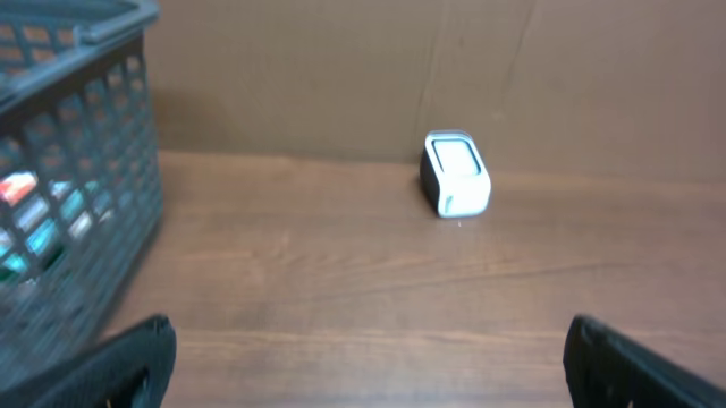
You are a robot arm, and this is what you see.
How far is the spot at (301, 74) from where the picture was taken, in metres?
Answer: 0.62 metres.
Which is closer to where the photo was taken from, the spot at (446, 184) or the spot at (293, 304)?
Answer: The spot at (293, 304).
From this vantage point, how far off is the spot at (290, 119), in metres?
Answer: 0.67 metres.
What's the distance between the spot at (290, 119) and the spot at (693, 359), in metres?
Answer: 0.66 metres.
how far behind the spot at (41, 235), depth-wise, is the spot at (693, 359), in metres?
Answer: 0.17 metres.
